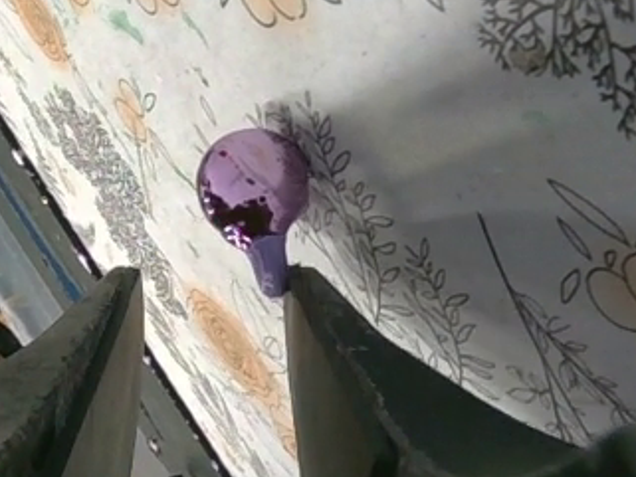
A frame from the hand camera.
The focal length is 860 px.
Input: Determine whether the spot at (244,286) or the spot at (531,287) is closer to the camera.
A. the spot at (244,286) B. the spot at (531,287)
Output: B.
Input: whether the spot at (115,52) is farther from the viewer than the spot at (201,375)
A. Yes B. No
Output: B.
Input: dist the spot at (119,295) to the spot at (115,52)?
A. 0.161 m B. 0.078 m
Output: B.
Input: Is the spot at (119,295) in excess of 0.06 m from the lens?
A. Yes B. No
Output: A.
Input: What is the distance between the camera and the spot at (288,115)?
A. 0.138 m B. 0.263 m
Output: A.
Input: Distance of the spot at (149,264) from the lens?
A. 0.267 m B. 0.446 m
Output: A.
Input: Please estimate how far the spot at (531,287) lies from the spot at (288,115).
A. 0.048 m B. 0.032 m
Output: A.
